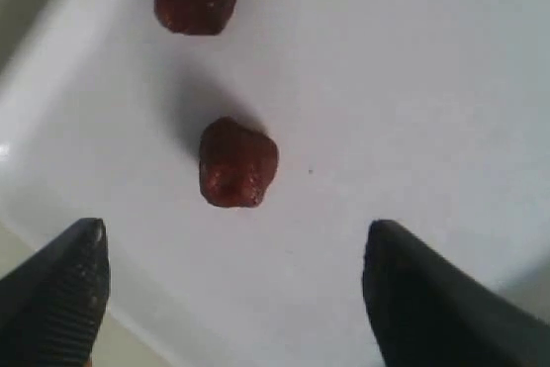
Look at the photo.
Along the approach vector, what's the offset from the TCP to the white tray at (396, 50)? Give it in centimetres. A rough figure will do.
approximately 5 centimetres
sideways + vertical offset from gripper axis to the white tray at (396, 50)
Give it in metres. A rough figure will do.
0.05 metres right, 0.04 metres up
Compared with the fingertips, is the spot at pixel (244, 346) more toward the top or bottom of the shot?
bottom
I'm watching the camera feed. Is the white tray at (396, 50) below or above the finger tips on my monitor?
above
